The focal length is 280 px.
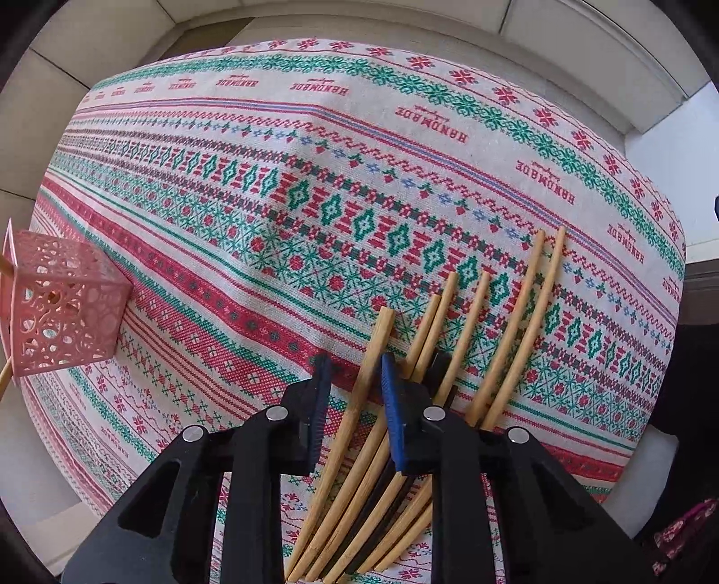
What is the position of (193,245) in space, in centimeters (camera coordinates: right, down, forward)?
(-9.6, -2.8, 13.8)

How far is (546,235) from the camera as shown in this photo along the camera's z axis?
11.6 cm

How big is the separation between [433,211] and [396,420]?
0.304 ft

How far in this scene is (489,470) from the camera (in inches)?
2.39

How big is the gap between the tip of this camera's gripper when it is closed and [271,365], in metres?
0.04

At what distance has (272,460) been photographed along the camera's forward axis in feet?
0.20

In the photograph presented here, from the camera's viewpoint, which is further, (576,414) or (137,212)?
(137,212)

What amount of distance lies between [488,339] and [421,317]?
1.35 inches

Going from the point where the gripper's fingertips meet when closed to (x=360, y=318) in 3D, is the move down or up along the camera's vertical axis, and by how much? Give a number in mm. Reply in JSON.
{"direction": "up", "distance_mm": 23}

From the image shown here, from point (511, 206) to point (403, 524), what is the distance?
0.18 m

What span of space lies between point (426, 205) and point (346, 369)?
0.09 m

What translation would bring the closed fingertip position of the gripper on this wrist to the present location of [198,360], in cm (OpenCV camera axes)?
(-9.2, 0.3, 0.5)

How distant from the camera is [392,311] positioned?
123mm

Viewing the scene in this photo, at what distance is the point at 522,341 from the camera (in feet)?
0.38

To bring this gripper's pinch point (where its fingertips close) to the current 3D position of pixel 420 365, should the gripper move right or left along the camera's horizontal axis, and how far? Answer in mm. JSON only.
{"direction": "right", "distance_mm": 28}

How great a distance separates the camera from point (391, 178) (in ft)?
0.41

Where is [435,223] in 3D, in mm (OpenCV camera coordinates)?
(35, -33, 123)

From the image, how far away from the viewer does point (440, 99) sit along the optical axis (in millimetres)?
124

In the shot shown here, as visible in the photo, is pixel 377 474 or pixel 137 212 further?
pixel 137 212

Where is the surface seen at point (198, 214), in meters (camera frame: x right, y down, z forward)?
(-0.095, -0.047, 0.139)

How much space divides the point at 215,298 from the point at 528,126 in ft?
0.66

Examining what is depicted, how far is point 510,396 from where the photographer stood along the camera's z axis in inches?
4.57

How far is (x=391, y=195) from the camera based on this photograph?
0.413 feet

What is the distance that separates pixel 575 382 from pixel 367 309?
0.400ft
